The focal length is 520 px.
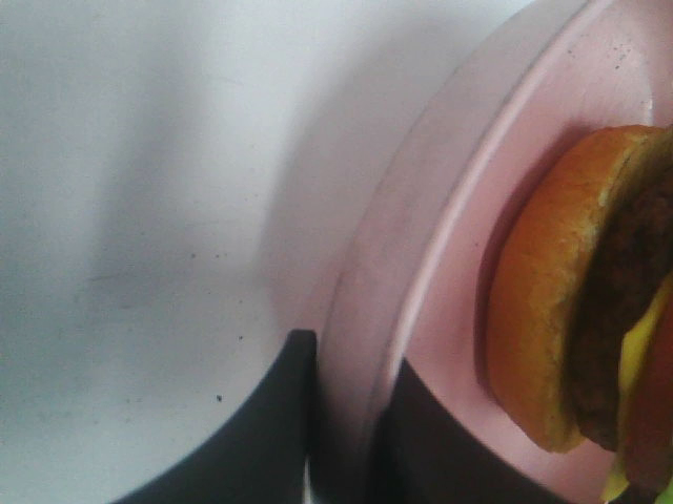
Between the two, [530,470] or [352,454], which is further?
[530,470]

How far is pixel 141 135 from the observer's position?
12.1cm

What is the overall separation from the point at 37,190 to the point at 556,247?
11.7 centimetres

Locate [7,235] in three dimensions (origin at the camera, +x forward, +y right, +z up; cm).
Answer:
(10.5, -6.5, -0.1)

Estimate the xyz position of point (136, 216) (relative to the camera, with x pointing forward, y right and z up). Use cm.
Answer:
(12.2, -4.6, 0.4)

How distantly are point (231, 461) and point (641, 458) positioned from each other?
0.332 feet

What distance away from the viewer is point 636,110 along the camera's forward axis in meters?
0.153

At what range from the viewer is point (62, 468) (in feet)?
0.387

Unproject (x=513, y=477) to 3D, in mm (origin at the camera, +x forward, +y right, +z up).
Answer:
(67, 22, -31)

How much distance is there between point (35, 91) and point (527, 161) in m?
0.115

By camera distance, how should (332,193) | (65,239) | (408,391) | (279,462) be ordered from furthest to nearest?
(332,193) → (65,239) → (408,391) → (279,462)

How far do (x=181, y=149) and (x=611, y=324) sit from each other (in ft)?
0.364

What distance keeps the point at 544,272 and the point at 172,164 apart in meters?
0.094

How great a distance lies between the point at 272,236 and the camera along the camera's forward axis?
0.148 metres

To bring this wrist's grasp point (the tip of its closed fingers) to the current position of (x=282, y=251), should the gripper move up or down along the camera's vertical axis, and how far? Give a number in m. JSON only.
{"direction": "up", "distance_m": 0.026}

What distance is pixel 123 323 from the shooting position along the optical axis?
0.123m

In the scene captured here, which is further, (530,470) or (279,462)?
(530,470)

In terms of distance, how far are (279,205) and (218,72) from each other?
39 mm

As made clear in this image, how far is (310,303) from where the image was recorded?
0.524 ft

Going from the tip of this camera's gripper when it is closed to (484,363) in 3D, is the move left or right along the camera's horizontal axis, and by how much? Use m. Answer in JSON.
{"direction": "right", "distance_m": 0.041}

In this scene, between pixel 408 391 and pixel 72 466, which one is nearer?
pixel 408 391

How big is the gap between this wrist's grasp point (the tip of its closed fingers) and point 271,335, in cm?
3.7

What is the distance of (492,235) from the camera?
13.8 cm

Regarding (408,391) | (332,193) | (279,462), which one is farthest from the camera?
(332,193)

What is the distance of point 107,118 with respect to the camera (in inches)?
4.54

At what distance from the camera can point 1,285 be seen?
0.346 feet

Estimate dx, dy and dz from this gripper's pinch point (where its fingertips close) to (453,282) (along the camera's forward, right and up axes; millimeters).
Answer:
(11, 29, 19)
